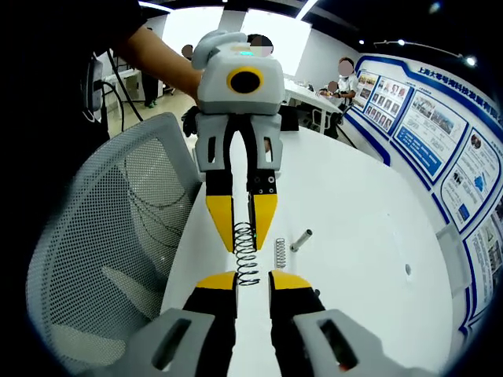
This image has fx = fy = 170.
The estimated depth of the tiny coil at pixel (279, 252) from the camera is 10.6 inches.
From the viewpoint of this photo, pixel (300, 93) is 69.5 inches away.
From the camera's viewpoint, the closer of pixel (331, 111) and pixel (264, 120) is pixel (264, 120).
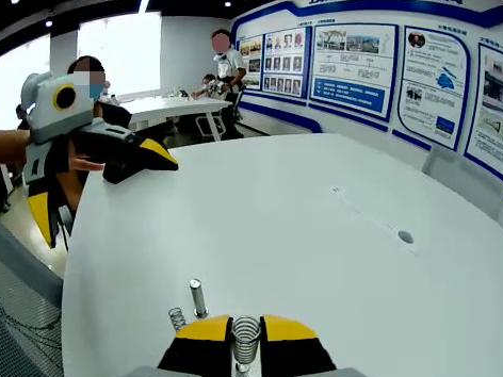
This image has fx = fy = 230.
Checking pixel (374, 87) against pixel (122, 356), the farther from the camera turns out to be pixel (374, 87).
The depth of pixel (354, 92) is 84.4 inches.
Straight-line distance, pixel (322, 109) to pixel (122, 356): 115.6 inches.
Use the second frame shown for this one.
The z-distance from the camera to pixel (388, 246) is 13.8 inches.
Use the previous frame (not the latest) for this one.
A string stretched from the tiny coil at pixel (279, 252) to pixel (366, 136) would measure 140.1 inches.
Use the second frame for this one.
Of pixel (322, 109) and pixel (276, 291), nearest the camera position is pixel (276, 291).
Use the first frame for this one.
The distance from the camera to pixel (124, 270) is 6.3 inches.
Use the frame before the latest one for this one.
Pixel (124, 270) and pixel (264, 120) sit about 10.3 inches from each other.
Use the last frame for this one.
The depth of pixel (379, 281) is 10.9 inches.
